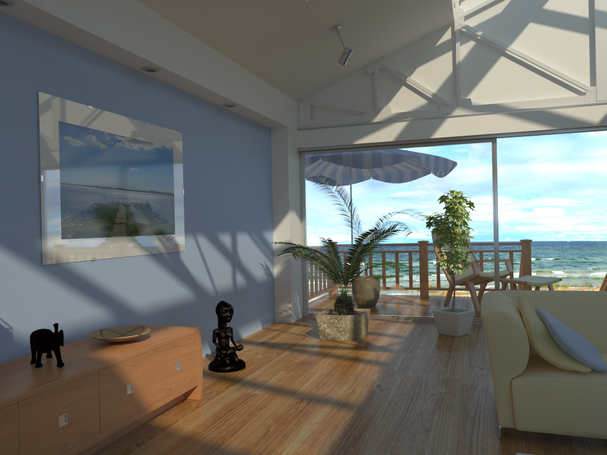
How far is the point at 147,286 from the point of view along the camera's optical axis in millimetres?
3719

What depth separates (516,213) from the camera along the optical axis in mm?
11573

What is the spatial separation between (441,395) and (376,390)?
416mm

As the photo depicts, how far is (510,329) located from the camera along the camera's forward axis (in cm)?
259

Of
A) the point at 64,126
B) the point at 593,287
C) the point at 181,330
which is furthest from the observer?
the point at 593,287

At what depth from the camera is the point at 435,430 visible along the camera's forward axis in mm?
2764

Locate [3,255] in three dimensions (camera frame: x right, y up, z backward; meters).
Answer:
(-1.49, -0.14, -2.61)

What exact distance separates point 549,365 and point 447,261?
7.99 feet

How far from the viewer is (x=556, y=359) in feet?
8.36

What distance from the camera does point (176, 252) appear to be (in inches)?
161

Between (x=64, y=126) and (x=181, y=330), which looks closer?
(x=64, y=126)

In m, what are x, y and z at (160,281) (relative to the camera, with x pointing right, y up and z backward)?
(-1.05, -0.40, -3.88)

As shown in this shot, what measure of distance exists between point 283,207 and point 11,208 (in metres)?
3.48

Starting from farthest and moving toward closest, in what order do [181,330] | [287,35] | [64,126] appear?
[287,35]
[181,330]
[64,126]

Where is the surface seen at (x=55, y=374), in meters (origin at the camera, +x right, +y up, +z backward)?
(-1.10, -0.65, -2.33)

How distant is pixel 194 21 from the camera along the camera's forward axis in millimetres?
3814

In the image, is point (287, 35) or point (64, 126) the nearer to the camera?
point (64, 126)

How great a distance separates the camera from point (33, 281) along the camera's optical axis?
9.14 ft

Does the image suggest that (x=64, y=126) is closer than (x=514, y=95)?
Yes

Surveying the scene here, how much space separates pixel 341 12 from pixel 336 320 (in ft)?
9.04

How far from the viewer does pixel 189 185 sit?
429 cm

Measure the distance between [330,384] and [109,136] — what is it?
7.21 feet

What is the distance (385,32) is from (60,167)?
355 centimetres
